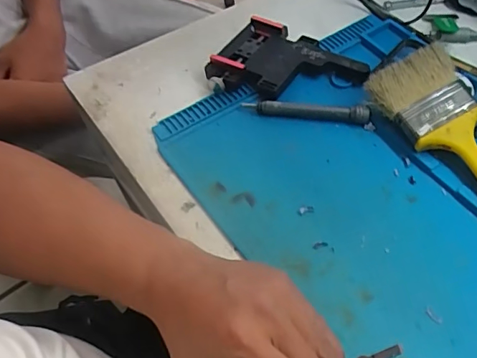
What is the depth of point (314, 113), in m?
0.46
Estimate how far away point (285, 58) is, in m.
0.48
